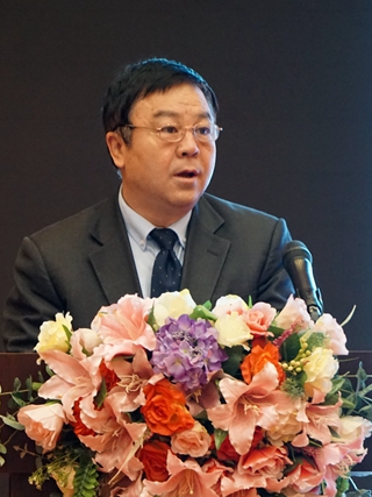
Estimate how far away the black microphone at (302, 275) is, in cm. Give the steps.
Edge pixels: (289, 241), (321, 315)
Physical span parallel to the image plane ≈ 13.3 cm
Span in the image = √((321 − 289)² + (315 − 241)²) = 81 px
Focal length ≈ 5250 px
Depth = focal length × physical span ÷ span in the image = 5250 × 13.3 ÷ 81 = 862.0 cm
